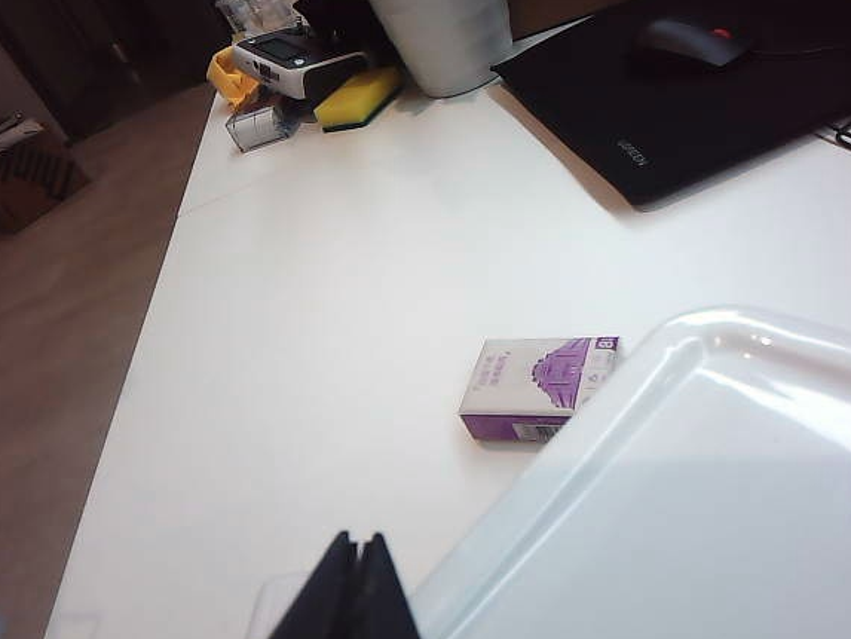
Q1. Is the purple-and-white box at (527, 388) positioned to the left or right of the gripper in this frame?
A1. Right

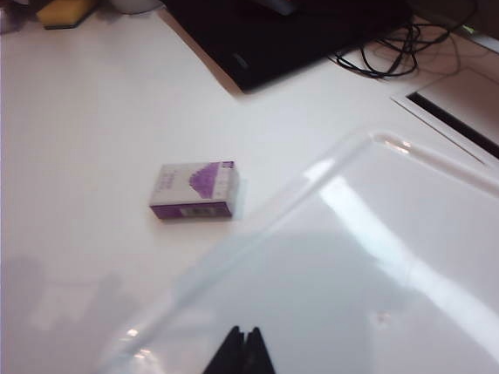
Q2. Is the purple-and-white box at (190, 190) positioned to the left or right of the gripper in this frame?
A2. Left

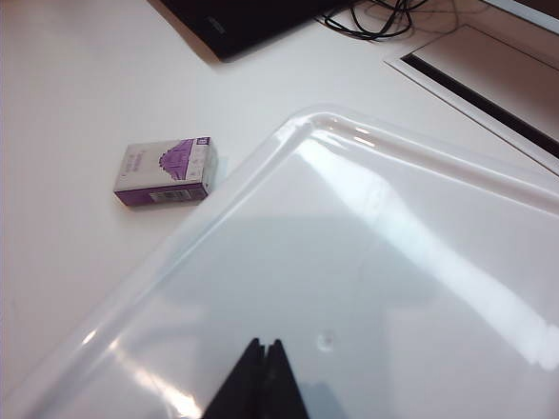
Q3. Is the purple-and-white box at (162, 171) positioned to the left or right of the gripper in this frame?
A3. Left

